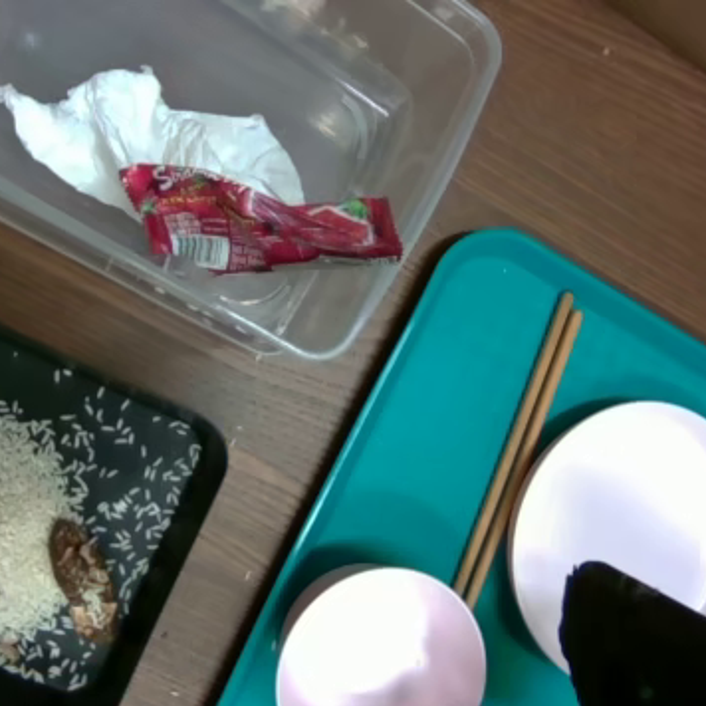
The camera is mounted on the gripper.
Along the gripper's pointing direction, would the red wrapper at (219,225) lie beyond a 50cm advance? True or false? false
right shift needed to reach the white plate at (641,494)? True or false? true
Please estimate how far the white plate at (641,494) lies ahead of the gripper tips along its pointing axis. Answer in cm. 27.3cm
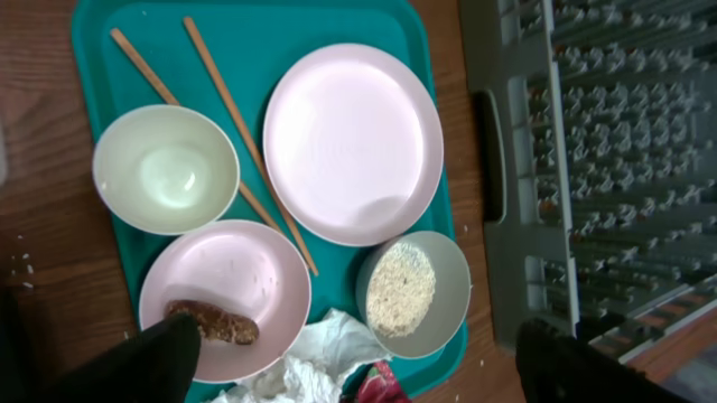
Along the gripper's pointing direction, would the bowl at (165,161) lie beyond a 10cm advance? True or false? true
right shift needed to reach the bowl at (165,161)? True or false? false
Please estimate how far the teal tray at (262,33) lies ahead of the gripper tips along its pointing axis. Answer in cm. 27.8cm
